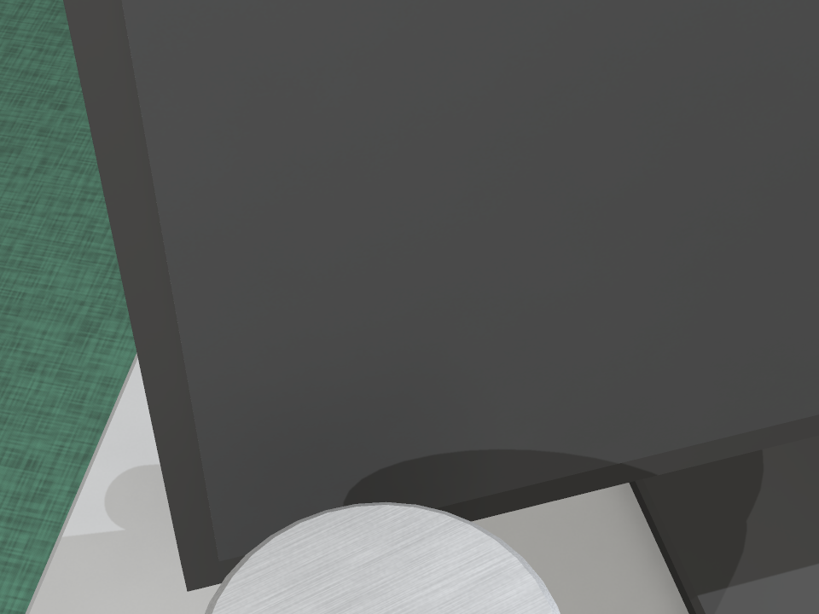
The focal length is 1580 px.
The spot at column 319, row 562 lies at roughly 32.0 centimeters from the camera.
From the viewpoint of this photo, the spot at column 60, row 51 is 209.5 centimeters away.
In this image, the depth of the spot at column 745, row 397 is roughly 39.8 centimeters.
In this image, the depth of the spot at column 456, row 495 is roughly 39.4 centimeters.
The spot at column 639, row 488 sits 50.4 centimeters from the camera.
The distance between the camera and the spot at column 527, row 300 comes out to 34.3 centimeters.
